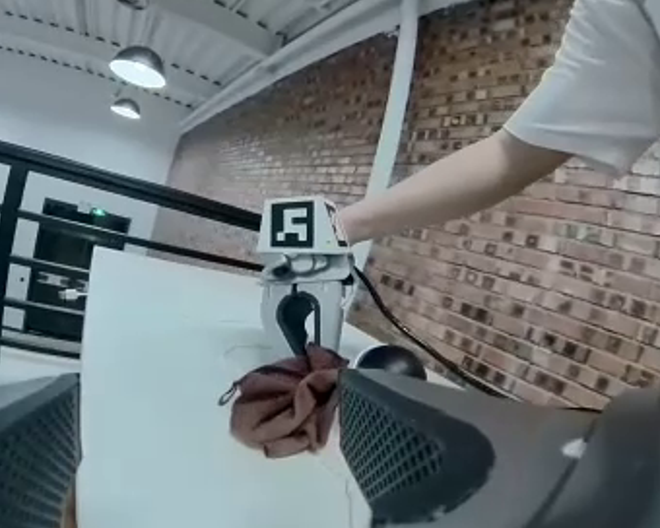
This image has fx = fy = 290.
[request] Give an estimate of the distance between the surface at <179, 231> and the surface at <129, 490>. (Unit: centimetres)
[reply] 434.5 cm
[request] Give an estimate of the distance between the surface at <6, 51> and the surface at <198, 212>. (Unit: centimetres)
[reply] 576.7 cm
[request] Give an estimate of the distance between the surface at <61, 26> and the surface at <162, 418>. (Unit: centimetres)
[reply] 505.3 cm
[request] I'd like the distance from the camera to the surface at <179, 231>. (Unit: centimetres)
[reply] 390.2 cm
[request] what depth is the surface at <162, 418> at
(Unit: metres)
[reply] 0.203 m
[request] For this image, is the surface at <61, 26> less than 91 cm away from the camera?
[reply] no
